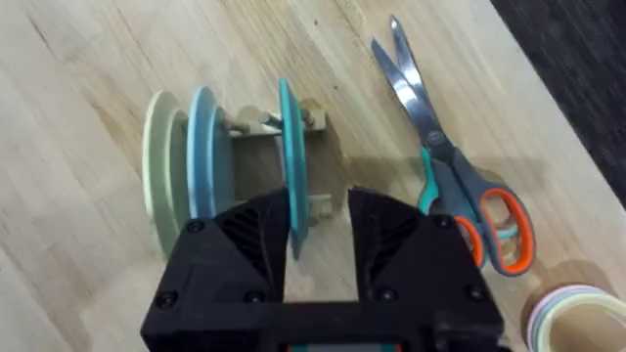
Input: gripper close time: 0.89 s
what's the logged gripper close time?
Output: 0.89 s
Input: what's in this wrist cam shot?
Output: A black gripper over a pale wood tabletop, with coloured plates standing in a small rack, scissors to the right, and part of a stack of round-rimmed items in the lower right corner.
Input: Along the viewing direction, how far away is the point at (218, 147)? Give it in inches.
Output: 8.9in
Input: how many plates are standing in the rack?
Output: Three
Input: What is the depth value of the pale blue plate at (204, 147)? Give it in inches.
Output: 7.8in
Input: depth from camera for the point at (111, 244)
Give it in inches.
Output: 12.0in
